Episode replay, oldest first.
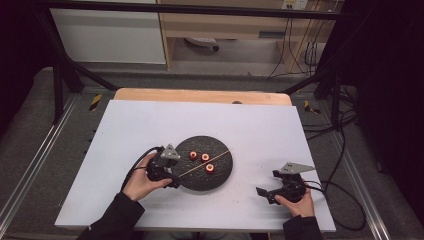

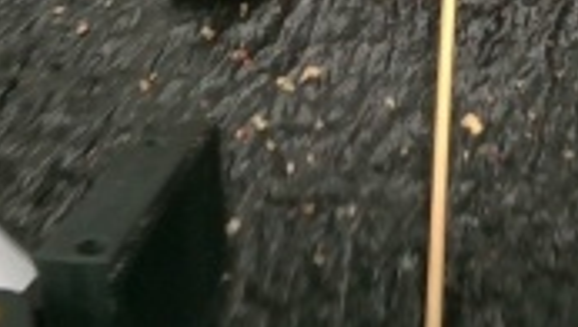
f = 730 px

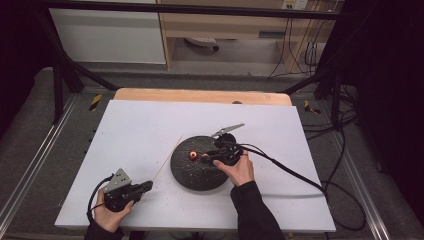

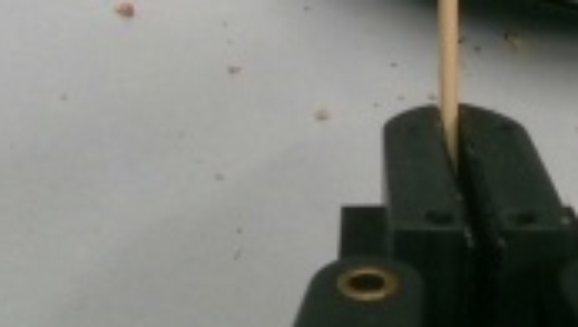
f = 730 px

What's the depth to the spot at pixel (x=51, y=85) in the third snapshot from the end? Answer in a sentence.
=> The camera is separated from the spot at pixel (x=51, y=85) in the third snapshot from the end by 15 cm.
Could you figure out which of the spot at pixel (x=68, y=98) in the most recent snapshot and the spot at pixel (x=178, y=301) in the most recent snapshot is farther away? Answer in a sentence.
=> Measured from the camera, the farther of the spot at pixel (x=68, y=98) in the most recent snapshot and the spot at pixel (x=178, y=301) in the most recent snapshot is the spot at pixel (x=68, y=98) in the most recent snapshot.
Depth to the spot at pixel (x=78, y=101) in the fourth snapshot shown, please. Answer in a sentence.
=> The camera is separated from the spot at pixel (x=78, y=101) in the fourth snapshot shown by 16 cm.
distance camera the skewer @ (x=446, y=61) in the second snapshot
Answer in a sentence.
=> The skewer @ (x=446, y=61) in the second snapshot has a depth from the camera of 15 cm.
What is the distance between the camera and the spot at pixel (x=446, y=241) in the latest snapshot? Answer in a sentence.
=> The spot at pixel (x=446, y=241) in the latest snapshot lies at roughly 8 cm from the camera.
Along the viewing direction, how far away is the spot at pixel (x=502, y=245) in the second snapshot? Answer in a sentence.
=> Along the camera's viewing axis, the spot at pixel (x=502, y=245) in the second snapshot is 13 cm out.
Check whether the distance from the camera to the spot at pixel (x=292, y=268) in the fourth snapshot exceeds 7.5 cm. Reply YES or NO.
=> YES.
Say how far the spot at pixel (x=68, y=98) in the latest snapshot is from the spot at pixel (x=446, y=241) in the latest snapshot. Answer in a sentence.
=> Between the spot at pixel (x=68, y=98) in the latest snapshot and the spot at pixel (x=446, y=241) in the latest snapshot, the distance is 11 cm.
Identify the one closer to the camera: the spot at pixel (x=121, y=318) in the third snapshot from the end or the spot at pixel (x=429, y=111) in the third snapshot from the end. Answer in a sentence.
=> Between the spot at pixel (x=121, y=318) in the third snapshot from the end and the spot at pixel (x=429, y=111) in the third snapshot from the end, the one closer to the camera is the spot at pixel (x=121, y=318) in the third snapshot from the end.
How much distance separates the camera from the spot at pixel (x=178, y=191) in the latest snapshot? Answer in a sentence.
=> The spot at pixel (x=178, y=191) in the latest snapshot has a depth from the camera of 15 cm.
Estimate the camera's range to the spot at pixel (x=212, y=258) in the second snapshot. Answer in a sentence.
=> The depth of the spot at pixel (x=212, y=258) in the second snapshot is 10 cm.
